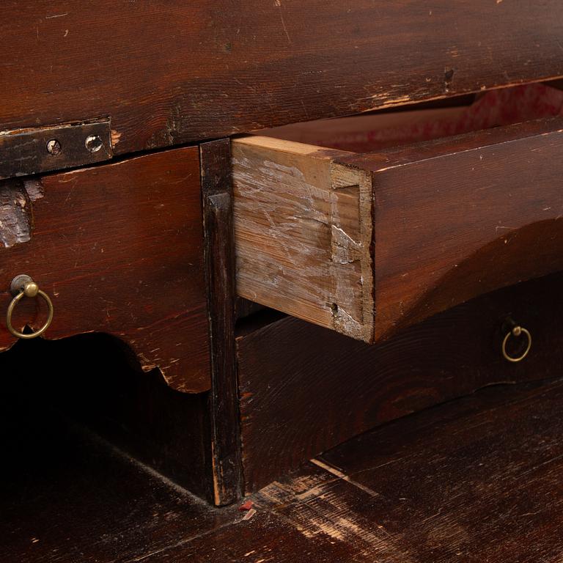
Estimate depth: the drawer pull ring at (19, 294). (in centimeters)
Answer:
80.6
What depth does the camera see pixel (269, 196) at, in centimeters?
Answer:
86.7
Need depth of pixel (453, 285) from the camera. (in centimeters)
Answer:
84.8
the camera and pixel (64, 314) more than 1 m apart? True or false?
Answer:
False.
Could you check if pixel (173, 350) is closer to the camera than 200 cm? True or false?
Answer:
True.
